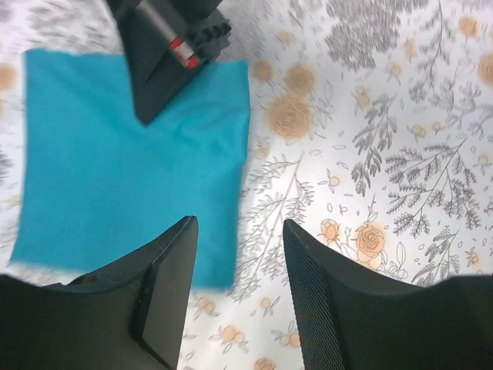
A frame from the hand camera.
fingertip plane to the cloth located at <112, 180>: 4.2 in
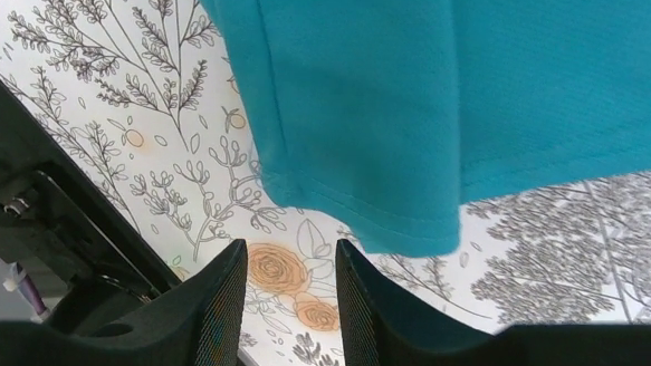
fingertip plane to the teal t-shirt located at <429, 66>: 1.1 in
